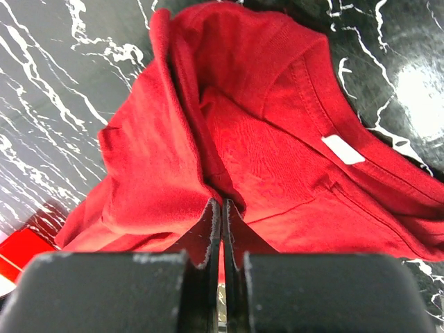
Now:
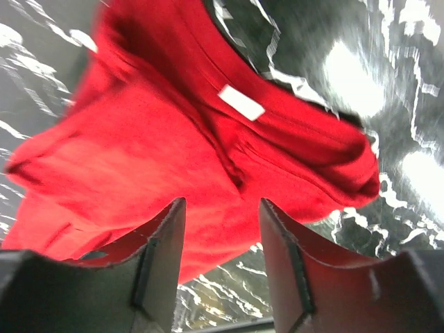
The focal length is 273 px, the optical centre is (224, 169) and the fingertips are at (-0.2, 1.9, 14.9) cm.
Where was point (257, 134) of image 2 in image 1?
[348, 177]
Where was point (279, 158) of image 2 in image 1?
[365, 201]
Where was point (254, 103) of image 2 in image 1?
[354, 151]
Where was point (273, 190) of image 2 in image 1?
[346, 226]
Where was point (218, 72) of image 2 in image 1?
[327, 119]
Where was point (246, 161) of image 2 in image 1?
[330, 198]
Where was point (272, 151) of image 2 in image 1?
[359, 194]
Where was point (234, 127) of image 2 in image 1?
[325, 166]
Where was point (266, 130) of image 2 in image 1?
[358, 174]
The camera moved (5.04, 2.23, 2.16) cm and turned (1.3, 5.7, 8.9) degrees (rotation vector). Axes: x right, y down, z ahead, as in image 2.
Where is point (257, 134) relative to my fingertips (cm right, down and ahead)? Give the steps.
Same point in image 1: (348, 177)
Lens distortion: small
With the camera's turn undone = (348, 177) rotated by (-1.3, -5.7, -8.9) degrees = (317, 166)
Parallax in x = 317 - 257 = 60 px
Pixels from centre = 317 - 224 = 93 px
Depth = (focal length * move right - pixels from centre * move ahead) / parallax = (273 * 5.04 - 93 * 2.16) / 60 = (1375.92 - 200.88) / 60 = 1175.04 / 60 = 19.6 cm
Right of the camera = (x - centre x) * depth / focal length = (257 - 224) * 19.6 / 273 = 2.4 cm
Down from the camera = (y - centre y) * depth / focal length = (134 - 169) * 19.6 / 273 = -2.5 cm
Offset = (right, down, depth) - fingertips = (2.4, -2.5, 19.6) - (-0.2, 1.9, 14.9) = (2.6, -4.4, 4.7) cm
If I closed now, would that point be between the fingertips? no
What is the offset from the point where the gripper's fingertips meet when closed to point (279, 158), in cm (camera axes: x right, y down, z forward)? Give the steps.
Same point in image 1: (365, 201)
Lens distortion: small
With the camera's turn undone = (365, 201) rotated by (-1.3, -5.7, -8.9) degrees = (336, 186)
Parallax in x = 336 - 279 = 57 px
Pixels from centre = 336 - 224 = 112 px
Depth = (focal length * move right - pixels from centre * move ahead) / parallax = (273 * 5.04 - 112 * 2.16) / 57 = (1375.92 - 241.92) / 57 = 1134 / 57 = 19.9 cm
Right of the camera = (x - centre x) * depth / focal length = (279 - 224) * 19.9 / 273 = 4.0 cm
Down from the camera = (y - centre y) * depth / focal length = (158 - 169) * 19.9 / 273 = -0.8 cm
Offset = (right, down, depth) - fingertips = (4.0, -0.8, 19.9) - (-0.2, 1.9, 14.9) = (4.2, -2.7, 5.0) cm
If I closed now, would that point be between the fingertips? no
